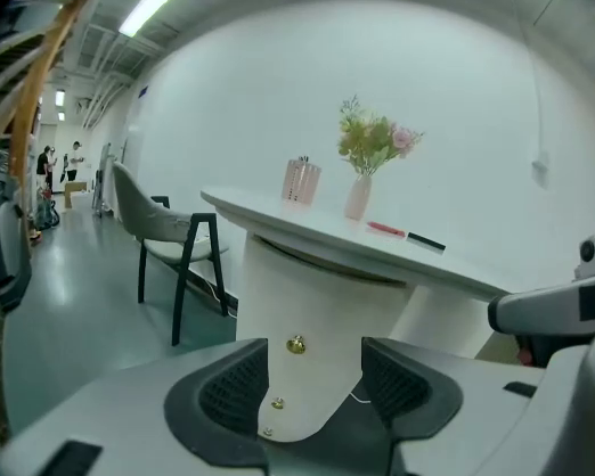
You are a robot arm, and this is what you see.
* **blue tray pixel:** can't see any blue tray
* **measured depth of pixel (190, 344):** 72.4 cm
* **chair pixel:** (171, 235)
